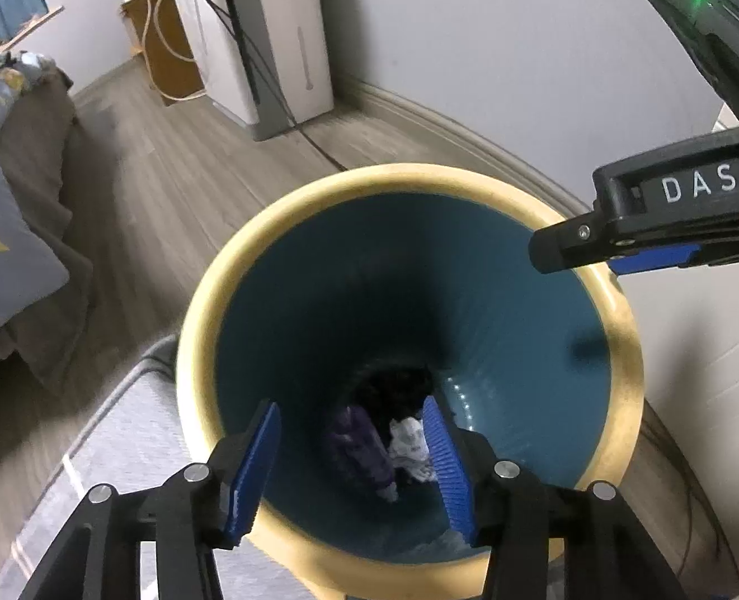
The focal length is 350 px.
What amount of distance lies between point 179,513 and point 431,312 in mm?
321

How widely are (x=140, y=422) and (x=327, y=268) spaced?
0.174m

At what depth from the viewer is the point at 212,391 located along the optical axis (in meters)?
0.158

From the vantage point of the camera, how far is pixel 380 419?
36.5 centimetres

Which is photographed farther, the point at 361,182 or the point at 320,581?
the point at 361,182

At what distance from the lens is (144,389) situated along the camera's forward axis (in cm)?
18.4

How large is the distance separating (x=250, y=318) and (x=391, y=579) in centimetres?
16.8

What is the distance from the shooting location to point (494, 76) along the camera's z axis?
0.468m

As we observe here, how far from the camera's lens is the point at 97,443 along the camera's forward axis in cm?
16.3

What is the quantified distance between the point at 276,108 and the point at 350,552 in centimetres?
83.6

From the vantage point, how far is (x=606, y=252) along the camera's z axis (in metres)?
0.104

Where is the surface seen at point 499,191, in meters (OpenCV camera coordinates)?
(0.090, -0.076, 0.219)

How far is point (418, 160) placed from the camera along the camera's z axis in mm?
663

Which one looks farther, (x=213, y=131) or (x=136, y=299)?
(x=213, y=131)

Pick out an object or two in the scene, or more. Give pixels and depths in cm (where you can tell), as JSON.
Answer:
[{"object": "grey rug", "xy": [123, 444], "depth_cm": 16.4}, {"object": "white appliance", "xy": [263, 34], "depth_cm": 54.4}, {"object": "crumpled white paper", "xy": [412, 444], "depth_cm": 34.2}, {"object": "purple bottle", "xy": [358, 447]}]

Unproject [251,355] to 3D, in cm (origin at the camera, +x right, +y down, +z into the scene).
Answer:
(-7.6, 3.5, 21.1)

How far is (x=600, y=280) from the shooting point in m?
0.180

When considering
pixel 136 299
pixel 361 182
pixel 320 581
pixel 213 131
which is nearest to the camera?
pixel 320 581
